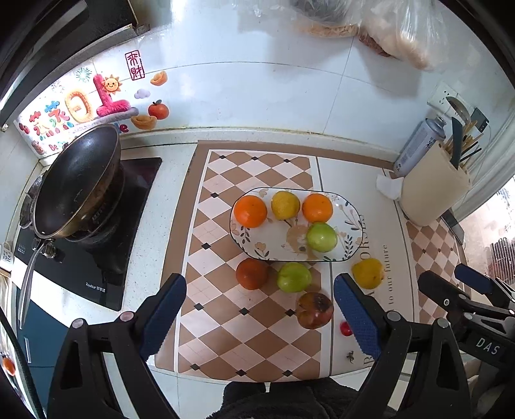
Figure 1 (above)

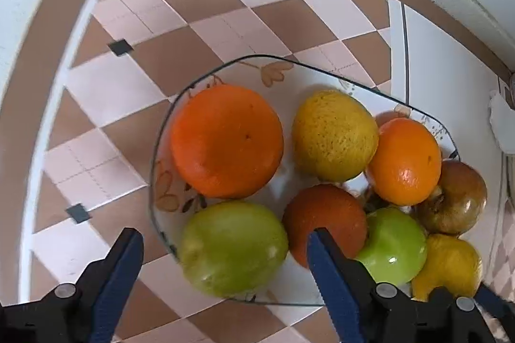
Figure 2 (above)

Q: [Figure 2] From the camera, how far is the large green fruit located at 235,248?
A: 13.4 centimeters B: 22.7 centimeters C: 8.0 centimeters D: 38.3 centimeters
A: A
